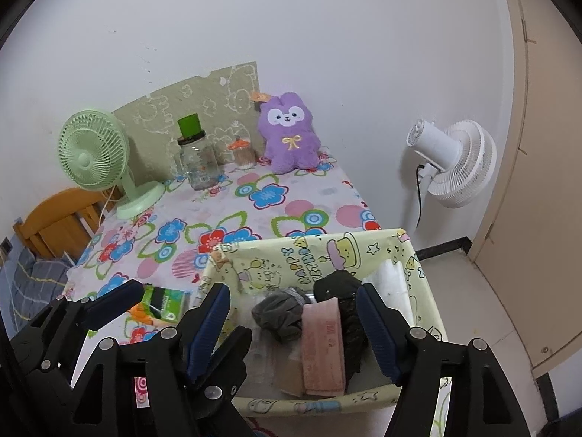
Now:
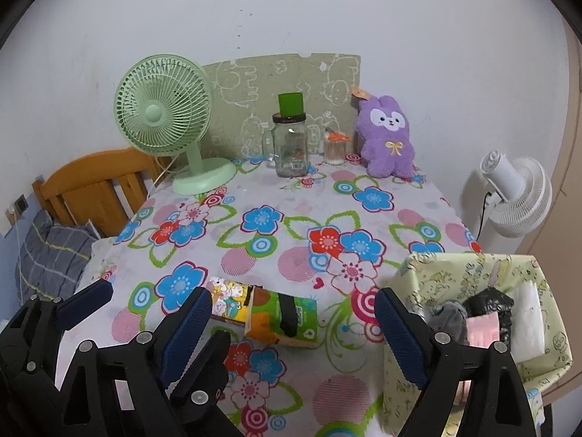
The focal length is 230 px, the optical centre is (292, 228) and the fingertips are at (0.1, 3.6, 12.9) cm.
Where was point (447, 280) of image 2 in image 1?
[270, 266]
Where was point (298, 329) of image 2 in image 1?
[162, 313]
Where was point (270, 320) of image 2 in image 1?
[143, 306]
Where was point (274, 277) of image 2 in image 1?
[167, 276]
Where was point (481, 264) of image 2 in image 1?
[304, 247]
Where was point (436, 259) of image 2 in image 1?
[239, 247]
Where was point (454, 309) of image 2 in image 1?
[279, 295]
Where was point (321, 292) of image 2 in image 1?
[196, 285]
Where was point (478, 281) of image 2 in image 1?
[317, 265]
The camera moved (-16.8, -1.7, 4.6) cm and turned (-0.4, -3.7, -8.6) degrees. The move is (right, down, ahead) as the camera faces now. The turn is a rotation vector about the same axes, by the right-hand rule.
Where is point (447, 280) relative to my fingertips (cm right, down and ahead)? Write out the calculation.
Match in image 1: (270, 266)
Lens distortion: too large to triangulate
Estimated depth ≈ 18.7 cm
Right of the camera ≈ 15.4 cm
Down from the camera ≈ 5.1 cm
Offset = (right, down, depth) - fingertips = (15.4, 5.1, 18.7) - (0.1, 3.6, 12.9) = (15.3, 1.5, 5.8) cm
Between the fingers? no
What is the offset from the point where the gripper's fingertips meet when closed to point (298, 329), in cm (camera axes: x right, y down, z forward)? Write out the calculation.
Match in image 1: (162, 313)
Lens distortion: too large to triangulate
Estimated depth ≈ 20.8 cm
Right of the camera ≈ 0.6 cm
Down from the camera ≈ 9.8 cm
Offset = (right, down, depth) - fingertips = (0.6, 9.8, 20.8) - (0.1, 3.6, 12.9) = (0.5, 6.2, 7.9) cm
Between the fingers? no
